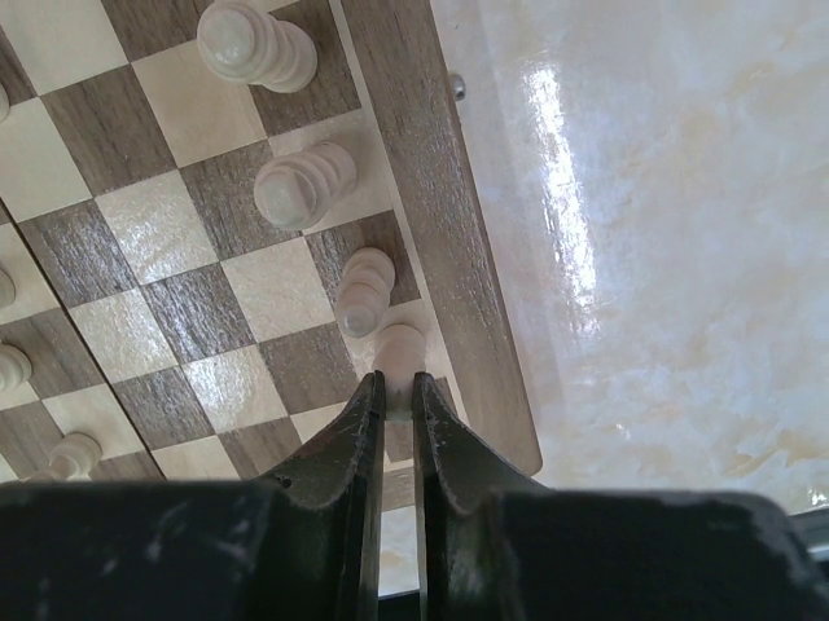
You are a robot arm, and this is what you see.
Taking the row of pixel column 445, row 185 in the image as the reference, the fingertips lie below it.
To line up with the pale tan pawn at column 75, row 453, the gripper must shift left.
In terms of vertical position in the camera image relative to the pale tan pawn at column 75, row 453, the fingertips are further up.
